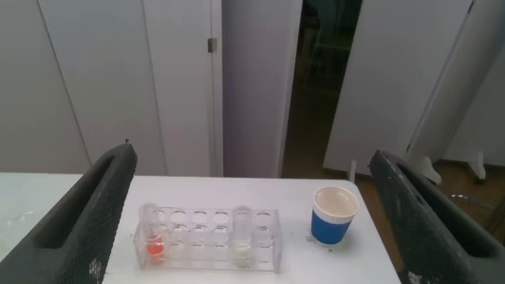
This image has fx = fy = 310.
**Question:** Grasp planning: width of the blue-and-white paper cup? Report lengths in centimetres. Digits only.
**Answer:** 6

**Question:** Camera-to-blue-and-white paper cup range? Report lengths in centimetres. Digits only.
**Answer:** 54

**Question:** If you measured the blue-and-white paper cup with a tape, what would you get along its longest side? Report lengths in centimetres. Digits only.
**Answer:** 10

